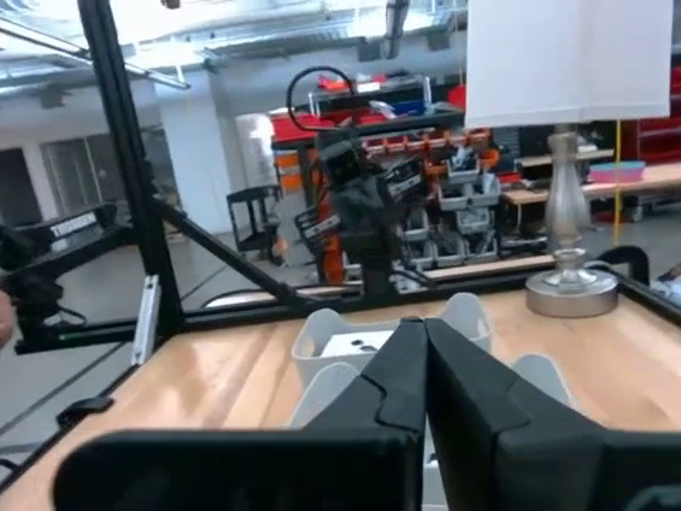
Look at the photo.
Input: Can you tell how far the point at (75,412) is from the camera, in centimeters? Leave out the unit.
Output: 57.2
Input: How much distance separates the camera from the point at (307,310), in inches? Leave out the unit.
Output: 30.6
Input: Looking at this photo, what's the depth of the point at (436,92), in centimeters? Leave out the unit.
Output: 359.2
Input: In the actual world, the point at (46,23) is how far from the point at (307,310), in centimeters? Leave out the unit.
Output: 459.6
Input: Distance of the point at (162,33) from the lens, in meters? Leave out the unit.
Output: 4.337
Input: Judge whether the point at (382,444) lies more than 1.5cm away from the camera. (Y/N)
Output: Y
